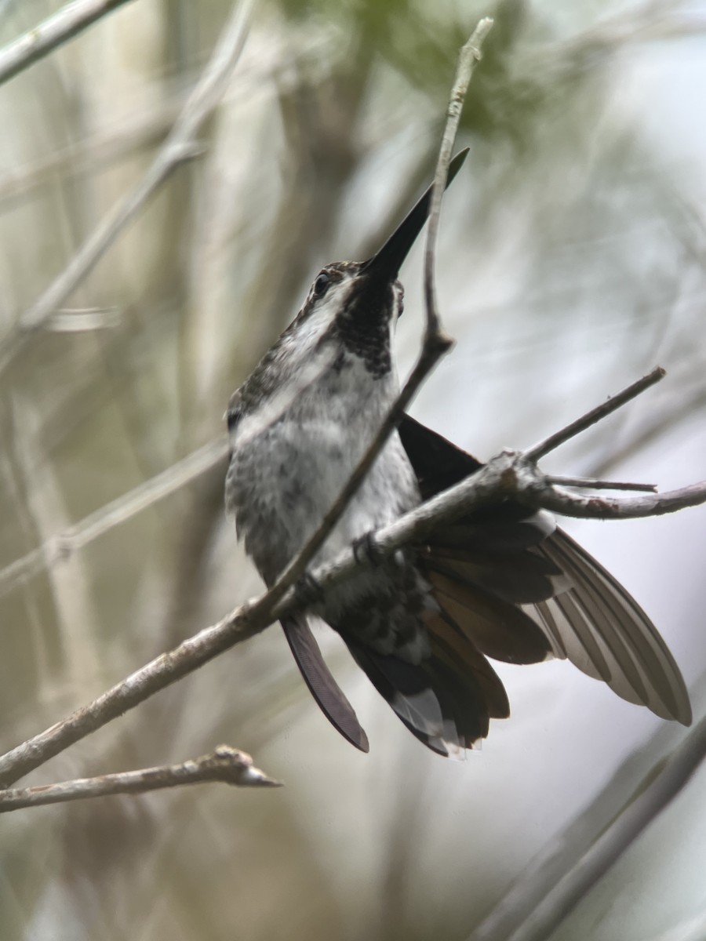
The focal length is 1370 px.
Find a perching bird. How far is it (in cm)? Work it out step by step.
Position in the image: (438, 575)
Endpoints: (273, 345), (682, 721)
Span in pixels = √((682 − 273)² + (721 − 345)²) = 556 px
Actual span ≈ 11.0 cm
Depth = focal length × actual span ÷ span in pixels = 1370 × 11.0 ÷ 556 = 27.1 cm
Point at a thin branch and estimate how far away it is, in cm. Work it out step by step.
Position in the image: (420, 367)
Endpoints: (265, 612), (491, 23)
Span in pixels = √((491 − 265)² + (612 − 23)²) = 631 px
Actual span ≈ 9.8 cm
Depth = focal length × actual span ÷ span in pixels = 1370 × 9.8 ÷ 631 = 21.3 cm
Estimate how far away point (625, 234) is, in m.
0.35
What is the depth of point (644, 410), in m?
0.34
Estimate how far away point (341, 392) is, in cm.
26.9
